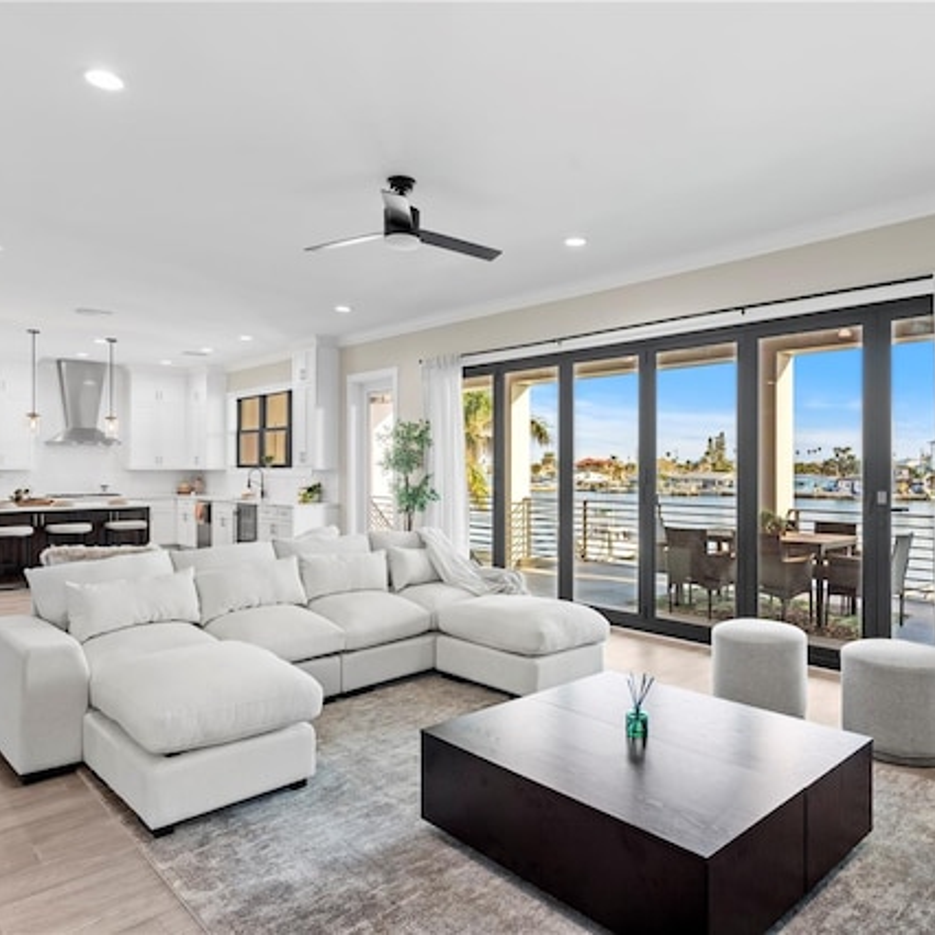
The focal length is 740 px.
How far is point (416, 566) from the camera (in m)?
5.070
